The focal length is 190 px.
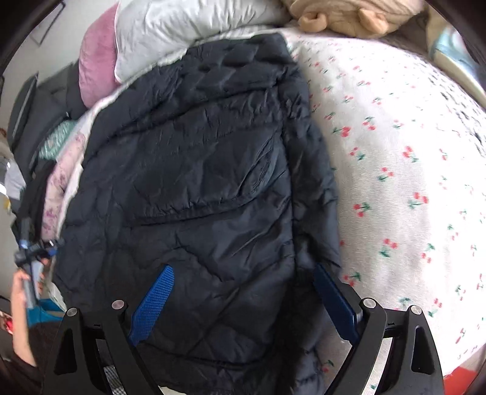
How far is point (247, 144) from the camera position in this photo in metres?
0.17

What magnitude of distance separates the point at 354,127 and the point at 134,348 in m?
0.22

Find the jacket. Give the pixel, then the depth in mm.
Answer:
(197, 182), 174 mm

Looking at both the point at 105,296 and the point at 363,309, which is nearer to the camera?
the point at 363,309

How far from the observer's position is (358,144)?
0.14m

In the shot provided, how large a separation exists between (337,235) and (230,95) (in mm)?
217

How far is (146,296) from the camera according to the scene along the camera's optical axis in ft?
0.25

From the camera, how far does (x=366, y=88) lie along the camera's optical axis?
150mm

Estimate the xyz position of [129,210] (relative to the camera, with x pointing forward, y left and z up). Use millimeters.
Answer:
(196, 137, 2)

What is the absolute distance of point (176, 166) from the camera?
0.20m

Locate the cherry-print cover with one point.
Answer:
(404, 170)

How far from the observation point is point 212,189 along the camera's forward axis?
0.16 m

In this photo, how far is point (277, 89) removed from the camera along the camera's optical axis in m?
0.20

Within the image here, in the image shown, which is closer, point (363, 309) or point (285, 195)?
point (363, 309)

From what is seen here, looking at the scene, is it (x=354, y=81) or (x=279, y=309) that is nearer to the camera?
(x=279, y=309)

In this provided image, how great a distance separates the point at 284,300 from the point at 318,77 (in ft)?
0.85

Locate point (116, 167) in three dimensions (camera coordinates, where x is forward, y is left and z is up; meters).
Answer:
(0.249, 0.207, 0.072)

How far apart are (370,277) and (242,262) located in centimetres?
9.2

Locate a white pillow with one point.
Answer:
[189, 33]

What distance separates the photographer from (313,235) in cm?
12.2

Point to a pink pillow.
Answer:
(97,58)
